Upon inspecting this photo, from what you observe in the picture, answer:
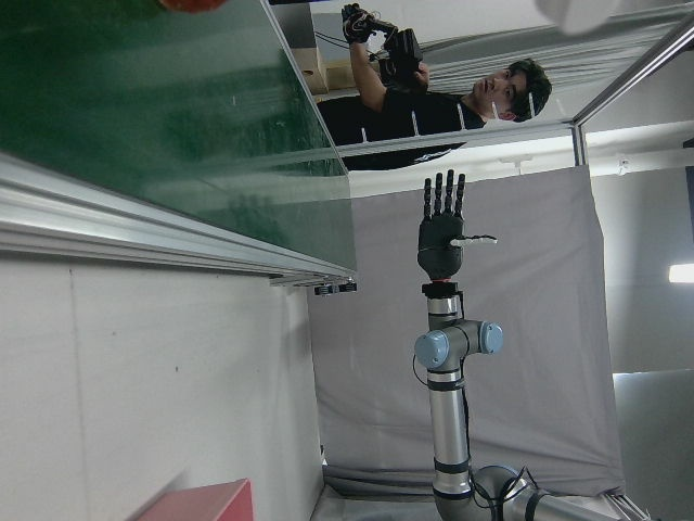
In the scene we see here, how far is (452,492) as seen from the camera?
1.11m

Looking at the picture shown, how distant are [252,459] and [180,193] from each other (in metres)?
0.81

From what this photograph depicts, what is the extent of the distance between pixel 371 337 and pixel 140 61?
146.6 centimetres

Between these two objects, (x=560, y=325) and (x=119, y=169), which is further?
(x=560, y=325)

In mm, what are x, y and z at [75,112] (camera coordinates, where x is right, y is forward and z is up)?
(-109, 198, 59)

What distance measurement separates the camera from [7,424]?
0.39m

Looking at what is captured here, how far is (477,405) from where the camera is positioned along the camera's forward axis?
158.4 centimetres

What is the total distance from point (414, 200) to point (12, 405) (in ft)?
4.59

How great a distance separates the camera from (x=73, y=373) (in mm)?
476

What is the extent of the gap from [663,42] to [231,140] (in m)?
1.00

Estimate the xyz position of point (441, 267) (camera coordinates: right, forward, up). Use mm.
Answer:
(225, 1208, -17)

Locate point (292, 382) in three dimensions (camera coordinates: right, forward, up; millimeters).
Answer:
(-153, 1355, -330)

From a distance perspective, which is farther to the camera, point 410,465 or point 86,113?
point 410,465

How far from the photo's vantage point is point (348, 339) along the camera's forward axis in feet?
5.48

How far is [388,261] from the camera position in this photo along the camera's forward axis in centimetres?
166.6

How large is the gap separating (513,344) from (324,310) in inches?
24.34

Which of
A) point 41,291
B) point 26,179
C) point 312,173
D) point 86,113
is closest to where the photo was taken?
point 26,179

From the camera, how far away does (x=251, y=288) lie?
1.06 meters

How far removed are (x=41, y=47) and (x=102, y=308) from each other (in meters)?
0.40

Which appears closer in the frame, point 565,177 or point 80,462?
point 80,462

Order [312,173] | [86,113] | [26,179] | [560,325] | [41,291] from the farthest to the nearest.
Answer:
[560,325] → [312,173] → [41,291] → [86,113] → [26,179]

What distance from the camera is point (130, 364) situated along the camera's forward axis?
1.894ft

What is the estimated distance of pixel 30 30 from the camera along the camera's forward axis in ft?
0.58
